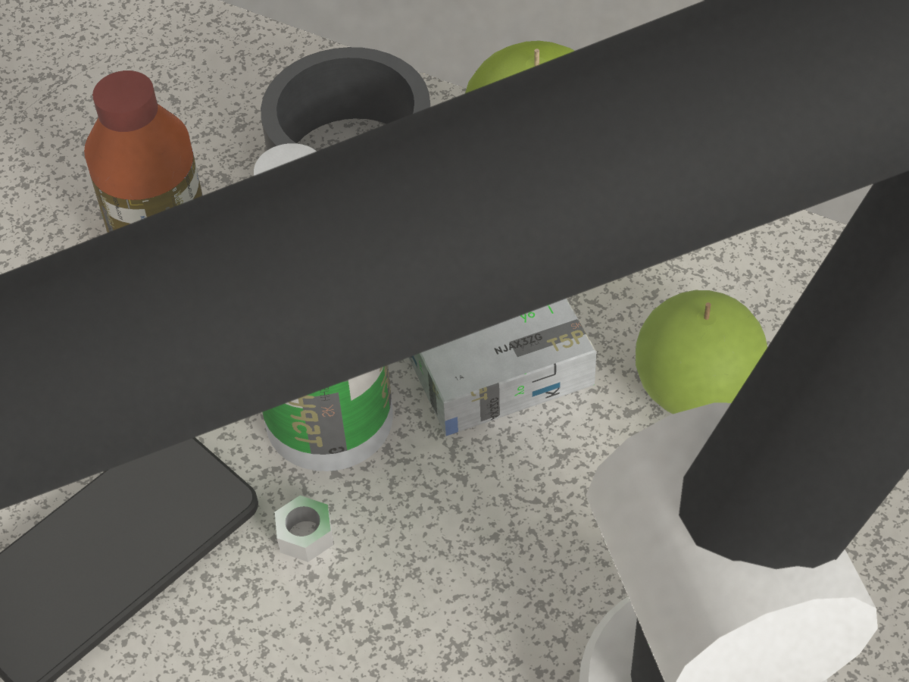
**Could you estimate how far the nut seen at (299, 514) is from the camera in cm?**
80.8

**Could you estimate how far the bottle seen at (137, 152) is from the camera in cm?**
83.3

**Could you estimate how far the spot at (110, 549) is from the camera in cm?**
79.8

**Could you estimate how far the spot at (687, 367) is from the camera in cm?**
80.0

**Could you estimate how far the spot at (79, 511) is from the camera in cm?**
81.2

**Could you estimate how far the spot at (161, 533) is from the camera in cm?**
80.3

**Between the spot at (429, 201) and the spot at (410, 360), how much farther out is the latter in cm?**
43.9

